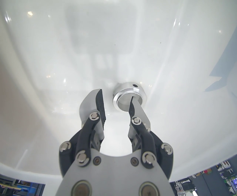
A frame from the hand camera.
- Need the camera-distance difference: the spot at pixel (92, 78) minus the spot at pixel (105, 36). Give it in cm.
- 3.0 cm
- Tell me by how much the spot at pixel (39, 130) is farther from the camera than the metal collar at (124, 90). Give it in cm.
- 4.6 cm
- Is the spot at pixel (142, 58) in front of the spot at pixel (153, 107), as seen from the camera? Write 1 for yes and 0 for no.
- 1
